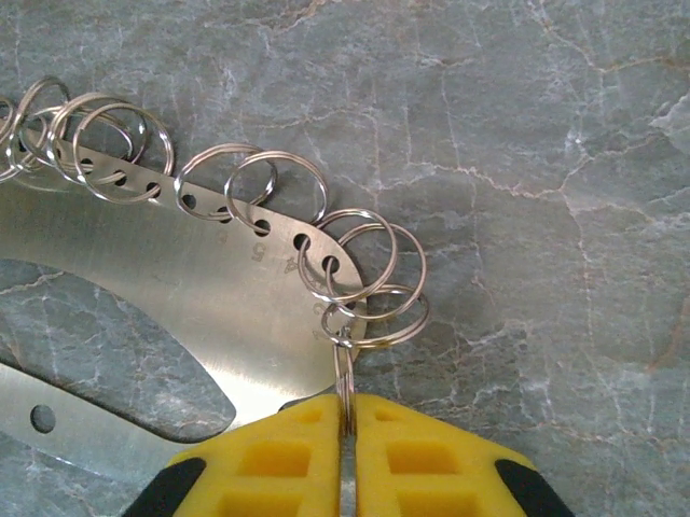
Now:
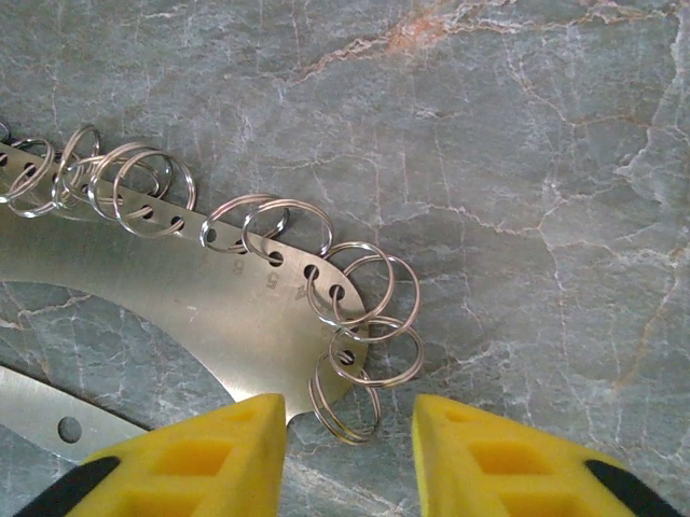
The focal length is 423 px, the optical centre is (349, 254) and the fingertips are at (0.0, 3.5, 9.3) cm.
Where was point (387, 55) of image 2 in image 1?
out of view
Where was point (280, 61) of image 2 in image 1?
[267, 6]
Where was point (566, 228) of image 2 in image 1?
[592, 190]
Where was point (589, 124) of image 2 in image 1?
[620, 69]
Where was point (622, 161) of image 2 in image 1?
[659, 110]
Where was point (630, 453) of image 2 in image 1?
[664, 446]
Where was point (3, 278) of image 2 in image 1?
out of view
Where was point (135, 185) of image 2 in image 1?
[108, 150]
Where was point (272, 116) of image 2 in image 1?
[258, 69]
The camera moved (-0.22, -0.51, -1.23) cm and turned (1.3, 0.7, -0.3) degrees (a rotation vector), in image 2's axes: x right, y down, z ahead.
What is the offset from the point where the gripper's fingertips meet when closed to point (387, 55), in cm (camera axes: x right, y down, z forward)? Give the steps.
Same point in image 1: out of view, so can't triangulate
Depth by eye ≈ 11.0 cm
Right of the camera = (x - centre x) × depth / focal length = (387 - 349) × 11.0 / 423 = 1.0 cm
Down from the camera = (y - centre y) × depth / focal length = (55 - 254) × 11.0 / 423 = -5.2 cm
Offset = (right, down, depth) - fingertips = (1.0, -5.2, 11.0) - (0.0, 3.5, 9.3) = (1.0, -8.7, 1.7) cm
Between the fingers? no
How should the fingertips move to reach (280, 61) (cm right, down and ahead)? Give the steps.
Same point in image 1: (267, 6)
Lens distortion: small
Without the rotation = (267, 6) rotated by (-1.3, -0.7, 0.3) degrees = (264, 18)
Shift in y = 18 - 61 = -43 px
Pixels from centre = 18 - 254 = -236 px
Depth = (focal length × move down - pixels from centre × move ahead) / shift = (423 × (-0.51) - (-236) × (-1.23)) / (-43) = (-215.73 - 290.28) / (-43) = -506.01 / (-43) = 11.8 cm
Right of the camera = (x - centre x) × depth / focal length = (280 - 349) × 11.8 / 423 = -1.9 cm
Down from the camera = (y - centre y) × depth / focal length = (61 - 254) × 11.8 / 423 = -5.4 cm
Offset = (right, down, depth) - fingertips = (-1.9, -5.4, 11.8) - (0.0, 3.5, 9.3) = (-1.9, -8.9, 2.5) cm
Between the fingers? no
